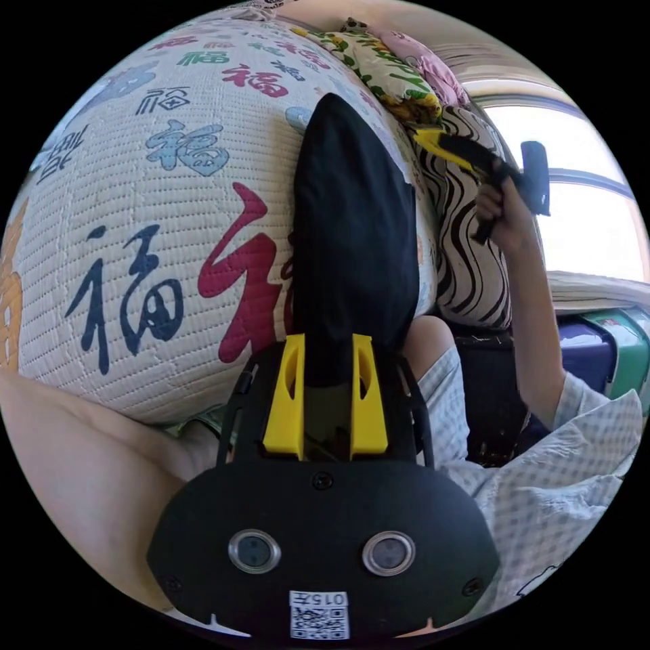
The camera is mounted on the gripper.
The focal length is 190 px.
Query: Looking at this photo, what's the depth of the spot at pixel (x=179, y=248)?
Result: It's roughly 11.5 cm from the lens.
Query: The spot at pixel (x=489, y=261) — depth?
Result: Close to 48.2 cm.
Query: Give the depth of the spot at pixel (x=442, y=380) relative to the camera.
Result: 34.5 cm, roughly.
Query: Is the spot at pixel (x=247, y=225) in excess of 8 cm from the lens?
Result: yes
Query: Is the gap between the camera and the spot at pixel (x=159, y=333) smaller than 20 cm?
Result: yes
